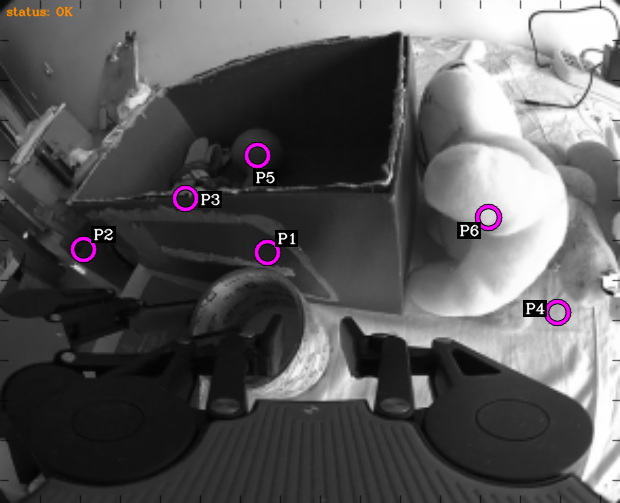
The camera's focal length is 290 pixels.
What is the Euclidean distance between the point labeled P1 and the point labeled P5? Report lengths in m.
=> 0.15m
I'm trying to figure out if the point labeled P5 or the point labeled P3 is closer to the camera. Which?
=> the point labeled P3
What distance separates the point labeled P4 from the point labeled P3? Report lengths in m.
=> 0.26m
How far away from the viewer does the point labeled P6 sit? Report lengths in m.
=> 0.10m
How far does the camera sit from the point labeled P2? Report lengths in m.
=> 1.00m
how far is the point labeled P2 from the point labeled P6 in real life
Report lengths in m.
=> 1.41m
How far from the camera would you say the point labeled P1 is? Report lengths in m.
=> 0.17m
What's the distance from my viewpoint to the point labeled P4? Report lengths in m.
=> 0.16m
